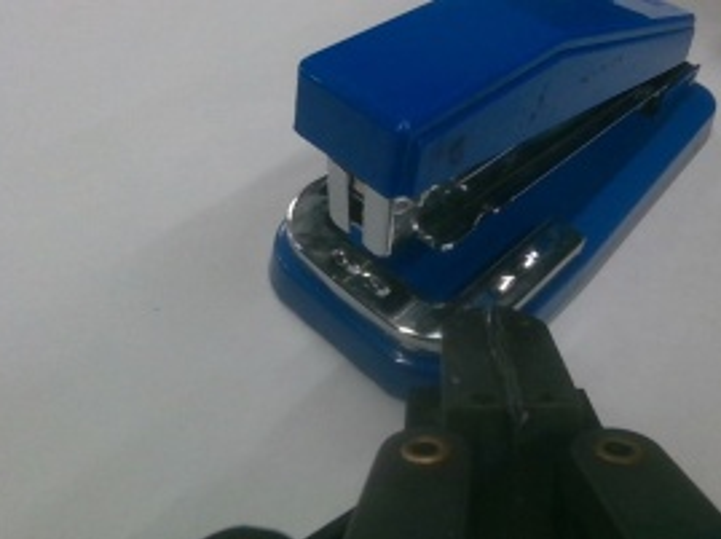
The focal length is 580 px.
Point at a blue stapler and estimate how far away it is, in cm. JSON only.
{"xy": [505, 116], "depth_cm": 9.5}
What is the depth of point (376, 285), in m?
0.11
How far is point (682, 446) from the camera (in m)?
0.12
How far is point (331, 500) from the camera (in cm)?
10.5
